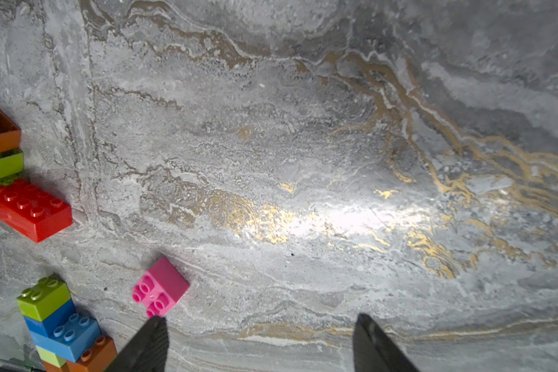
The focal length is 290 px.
Query: What's the camera depth reading for the orange brick at (94, 360)? (Unit: centimetres) Don't use digits.
Result: twenty-eight centimetres
Query: Depth to the lime green brick at (40, 300), please. (Unit: centimetres) Don't use digits.
Result: twenty-eight centimetres
Query: Say whether the pink brick at (162, 286) is less than 18 centimetres from the pincer tips. Return a boolean.
Result: true
